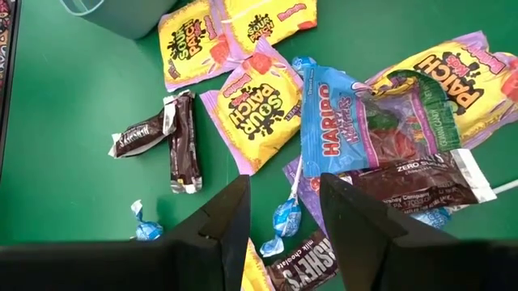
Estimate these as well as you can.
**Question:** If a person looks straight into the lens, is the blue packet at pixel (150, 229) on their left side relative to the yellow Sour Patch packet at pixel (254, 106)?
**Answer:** no

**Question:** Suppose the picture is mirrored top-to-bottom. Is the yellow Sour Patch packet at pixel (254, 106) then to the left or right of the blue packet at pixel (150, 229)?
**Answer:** right

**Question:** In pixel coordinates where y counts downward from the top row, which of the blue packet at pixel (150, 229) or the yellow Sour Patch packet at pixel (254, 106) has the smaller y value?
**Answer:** the yellow Sour Patch packet

